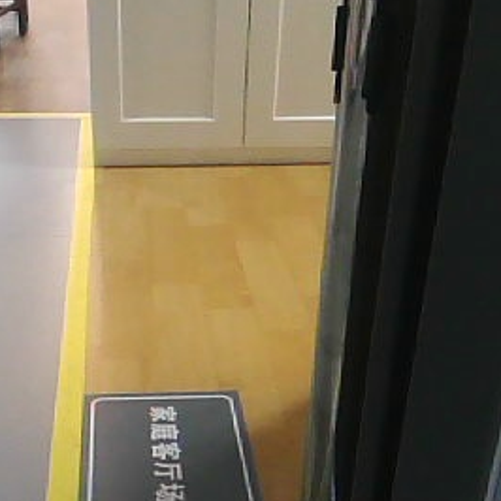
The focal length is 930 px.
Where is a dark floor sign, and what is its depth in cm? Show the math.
Pixel: (168, 458)
Endpoints: (83, 473), (252, 467)
Apparent size = sqrt((252 - 83)^2 + (473 - 467)^2) = 169 px
Physical size: about 30.4 cm
Distance from the camera = focal length * physical size / apparent size = 930 * 30.4 / 169 = 167.3 cm
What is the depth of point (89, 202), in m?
2.81
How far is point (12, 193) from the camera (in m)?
2.88
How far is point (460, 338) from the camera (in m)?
0.31
